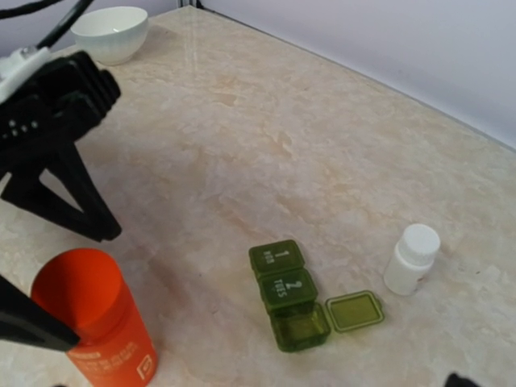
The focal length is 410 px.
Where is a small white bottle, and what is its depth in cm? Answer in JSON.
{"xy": [416, 249], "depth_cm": 28.8}
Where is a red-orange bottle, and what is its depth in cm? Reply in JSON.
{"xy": [81, 288], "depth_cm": 20.5}
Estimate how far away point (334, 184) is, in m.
0.42
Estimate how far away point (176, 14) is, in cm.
76.0
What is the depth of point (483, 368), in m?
0.28
